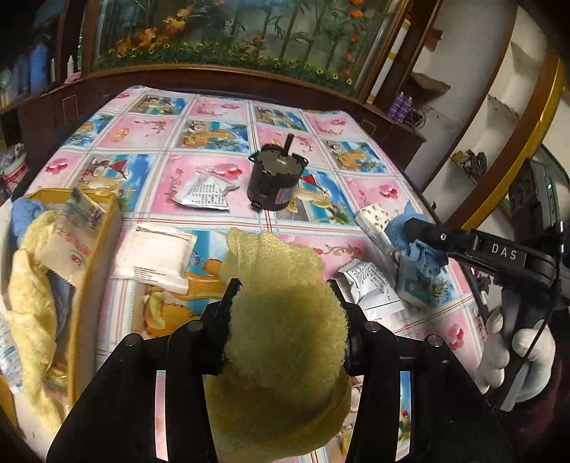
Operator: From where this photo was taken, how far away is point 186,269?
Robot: It's about 19.1 centimetres away.
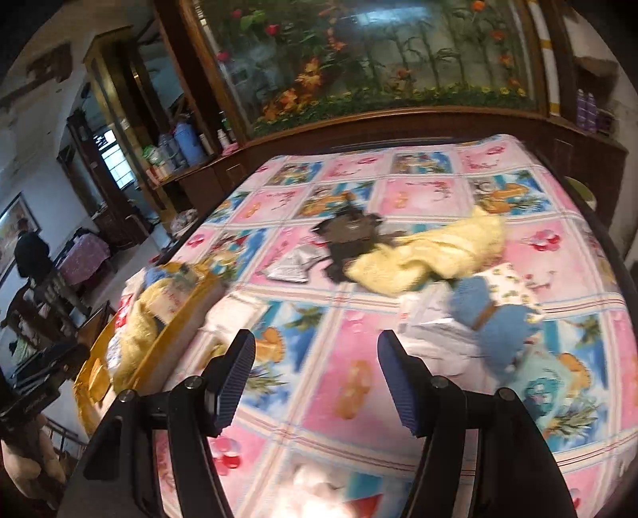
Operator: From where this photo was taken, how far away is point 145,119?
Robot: It's about 148.3 centimetres away.
